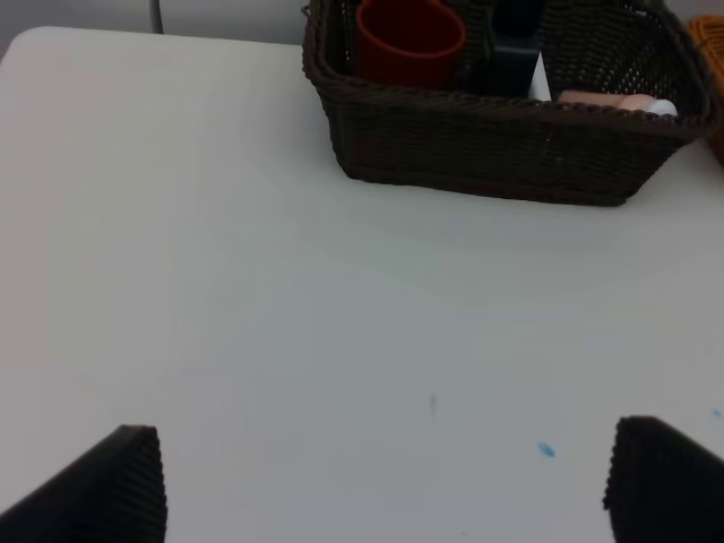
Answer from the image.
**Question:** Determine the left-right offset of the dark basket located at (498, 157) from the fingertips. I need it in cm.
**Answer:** Right by 9.2 centimetres

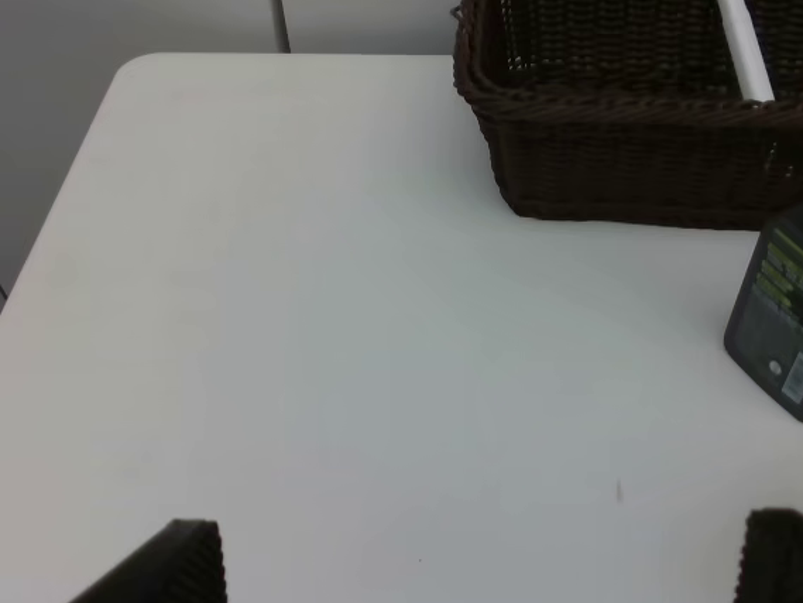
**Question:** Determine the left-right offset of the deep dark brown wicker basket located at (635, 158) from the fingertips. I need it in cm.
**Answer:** Right by 10.1 centimetres

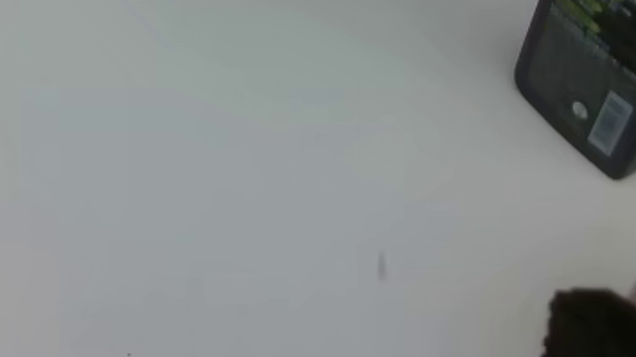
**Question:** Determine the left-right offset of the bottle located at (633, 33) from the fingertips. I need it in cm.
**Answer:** Right by 16.5 centimetres

